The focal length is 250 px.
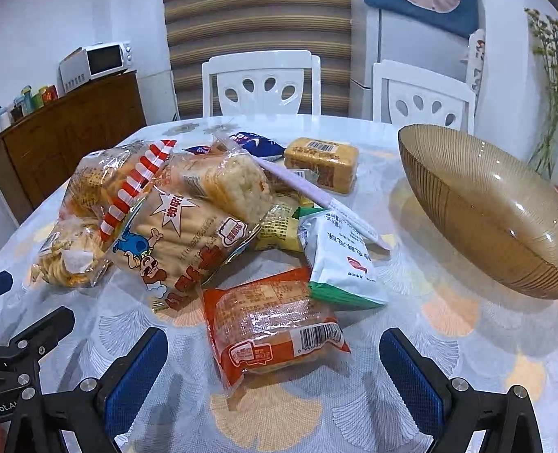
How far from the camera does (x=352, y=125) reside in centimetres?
49.3

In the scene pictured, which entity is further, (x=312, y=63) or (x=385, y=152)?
(x=312, y=63)

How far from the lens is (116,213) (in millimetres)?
169

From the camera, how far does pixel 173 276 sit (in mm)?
140

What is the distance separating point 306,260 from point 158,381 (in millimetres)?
130

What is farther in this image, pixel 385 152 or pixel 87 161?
pixel 385 152

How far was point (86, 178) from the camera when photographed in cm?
17.1

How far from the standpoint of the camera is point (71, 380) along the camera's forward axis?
99 millimetres

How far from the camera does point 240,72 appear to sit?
66.4 centimetres

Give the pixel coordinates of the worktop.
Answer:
[479,350]

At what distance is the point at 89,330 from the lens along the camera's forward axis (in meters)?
0.131

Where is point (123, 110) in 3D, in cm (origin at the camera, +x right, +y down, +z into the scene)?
(-101.1, -81.0, 131.7)

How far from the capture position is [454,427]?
0.124 ft

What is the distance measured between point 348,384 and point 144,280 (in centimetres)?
13.7

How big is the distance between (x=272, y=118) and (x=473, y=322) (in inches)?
20.98

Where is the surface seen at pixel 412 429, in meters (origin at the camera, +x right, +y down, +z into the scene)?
(0.072, 0.102, 0.085)

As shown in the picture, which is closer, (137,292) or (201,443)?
(201,443)

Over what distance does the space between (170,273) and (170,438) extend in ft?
0.316
